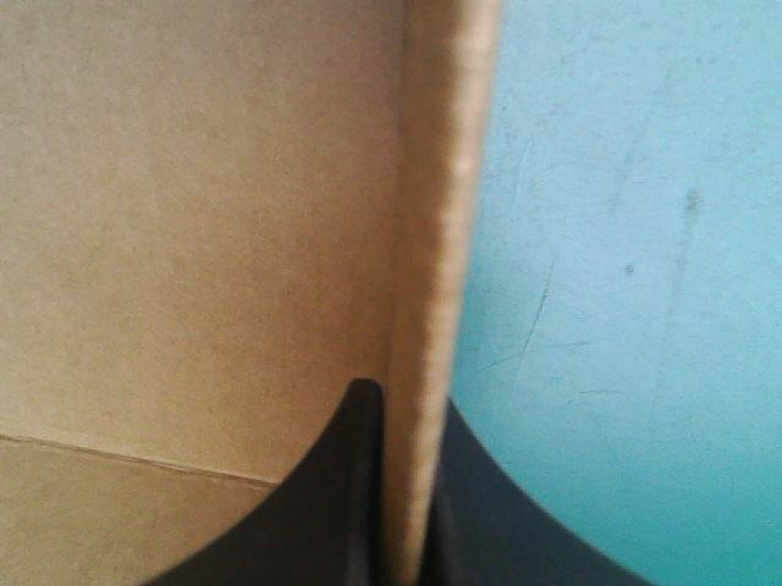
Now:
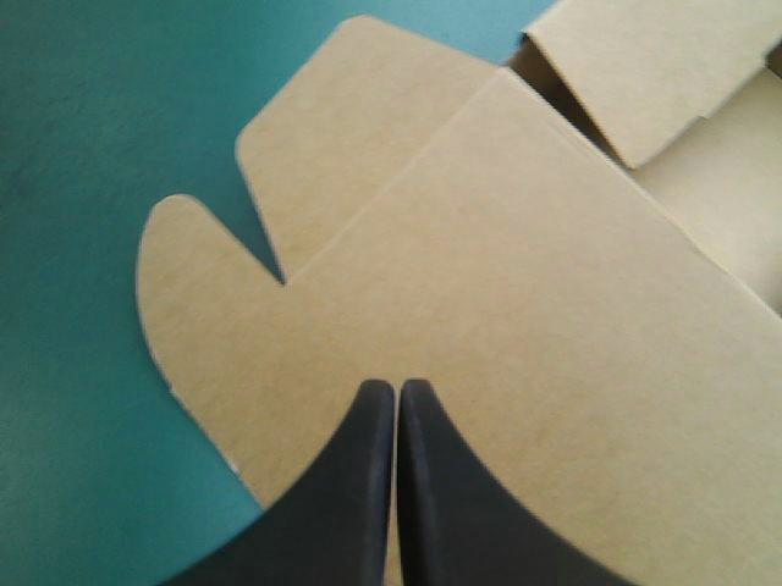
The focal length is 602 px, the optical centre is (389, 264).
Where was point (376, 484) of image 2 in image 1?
on the gripper
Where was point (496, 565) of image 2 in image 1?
on the gripper
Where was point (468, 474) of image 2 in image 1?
on the gripper
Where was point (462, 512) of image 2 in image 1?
on the gripper
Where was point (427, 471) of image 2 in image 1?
on the gripper
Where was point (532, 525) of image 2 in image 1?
on the gripper
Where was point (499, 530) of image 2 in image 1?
on the gripper
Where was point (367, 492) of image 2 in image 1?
on the gripper
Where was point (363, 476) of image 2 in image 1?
on the gripper
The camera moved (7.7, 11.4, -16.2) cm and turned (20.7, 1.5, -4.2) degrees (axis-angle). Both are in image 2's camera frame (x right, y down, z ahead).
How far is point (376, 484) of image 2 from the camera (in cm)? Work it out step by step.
Same point in image 1: it moves with the camera, so can't triangulate
Depth ≈ 8.2 cm
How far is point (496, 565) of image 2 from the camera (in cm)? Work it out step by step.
Same point in image 1: it moves with the camera, so can't triangulate
Depth ≈ 6.2 cm
